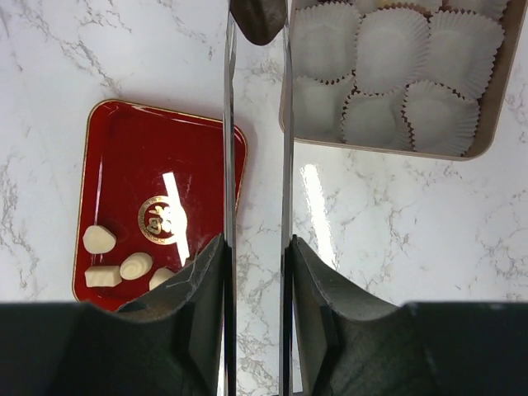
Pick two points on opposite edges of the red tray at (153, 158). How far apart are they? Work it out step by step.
Actual size ≈ 15.2 cm
Opposite edges: (80, 202), (222, 216)
Apparent size = √((222 − 80)² + (216 − 202)²) = 143 px
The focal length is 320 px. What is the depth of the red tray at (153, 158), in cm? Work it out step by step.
Distance = focal length × actual size / apparent size = 320 × 15.2 / 143 = 34.0 cm
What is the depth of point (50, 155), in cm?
35.5
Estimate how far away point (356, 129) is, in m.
0.326
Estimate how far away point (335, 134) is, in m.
0.317
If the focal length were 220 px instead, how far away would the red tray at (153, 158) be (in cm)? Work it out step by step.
Distance = focal length × actual size / apparent size = 220 × 15.2 / 143 = 23.4 cm
